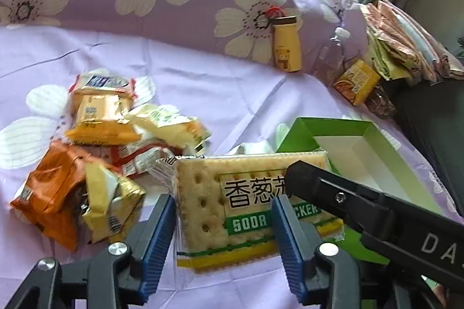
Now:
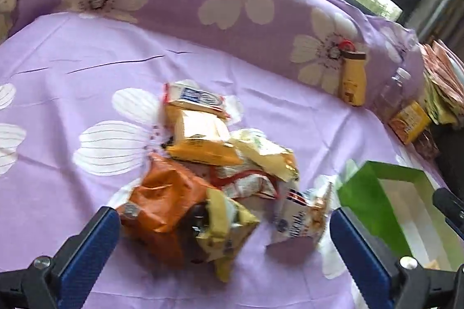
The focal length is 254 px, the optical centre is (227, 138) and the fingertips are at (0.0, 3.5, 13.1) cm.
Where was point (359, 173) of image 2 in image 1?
[291, 134]
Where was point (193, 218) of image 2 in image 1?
[81, 197]
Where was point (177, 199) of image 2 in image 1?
[65, 179]
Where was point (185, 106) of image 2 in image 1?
[88, 92]
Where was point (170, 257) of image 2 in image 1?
[64, 239]
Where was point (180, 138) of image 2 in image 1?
[79, 122]
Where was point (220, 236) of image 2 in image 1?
[99, 211]
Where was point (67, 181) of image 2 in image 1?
out of view
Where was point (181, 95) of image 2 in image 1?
[86, 83]
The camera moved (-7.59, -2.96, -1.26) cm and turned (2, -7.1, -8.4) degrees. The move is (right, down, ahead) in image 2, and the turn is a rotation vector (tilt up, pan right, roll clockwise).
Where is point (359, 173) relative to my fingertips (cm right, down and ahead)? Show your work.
In image 1: (291, 134)
Lens distortion: too large to triangulate
Depth by eye ≈ 30.6 cm
Right of the camera ≈ 17.8 cm
Down from the camera ≈ 4.7 cm
From the fingertips = (right, down, depth) - fingertips = (17.8, 4.7, 30.6) - (0.0, 3.5, 13.1) = (17.8, 1.2, 17.5) cm
Between the fingers? no
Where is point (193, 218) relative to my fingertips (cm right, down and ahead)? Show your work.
In image 1: (81, 197)
Lens distortion: too large to triangulate
Depth by eye ≈ 20.6 cm
Right of the camera ≈ -2.9 cm
Down from the camera ≈ 6.8 cm
From the fingertips = (right, down, depth) - fingertips = (-2.9, 6.8, 20.6) - (0.0, 3.5, 13.1) = (-2.9, 3.3, 7.5) cm
Between the fingers? no
